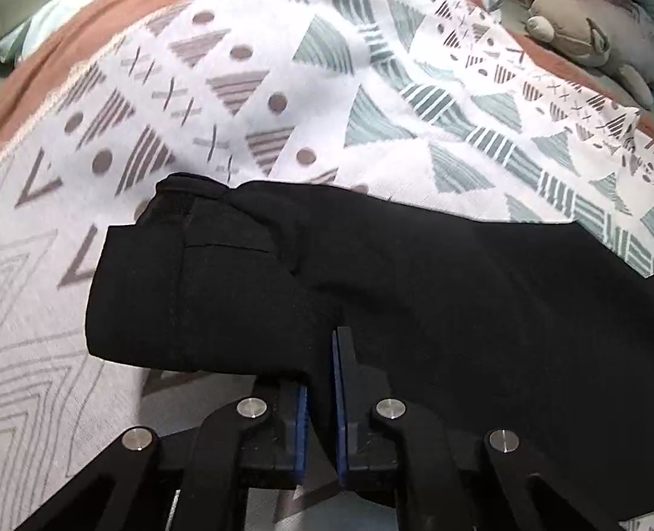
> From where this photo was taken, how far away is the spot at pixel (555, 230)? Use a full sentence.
The estimated depth of the spot at pixel (555, 230) from the camera is 216 millimeters.
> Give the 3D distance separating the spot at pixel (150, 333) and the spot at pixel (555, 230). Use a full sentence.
Going straight from the spot at pixel (150, 333) to the spot at pixel (555, 230) covers 242 millimeters.
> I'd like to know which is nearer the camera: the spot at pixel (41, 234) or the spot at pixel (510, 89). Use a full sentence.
Comparing how far the spot at pixel (41, 234) and the spot at pixel (510, 89) are from the camera, the nearer is the spot at pixel (41, 234).
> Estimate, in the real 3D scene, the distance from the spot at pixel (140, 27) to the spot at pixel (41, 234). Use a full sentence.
The Euclidean distance from the spot at pixel (140, 27) to the spot at pixel (41, 234) measures 159 millimeters.
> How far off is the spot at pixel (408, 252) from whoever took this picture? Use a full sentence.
The range from the camera to the spot at pixel (408, 252) is 202 millimeters.
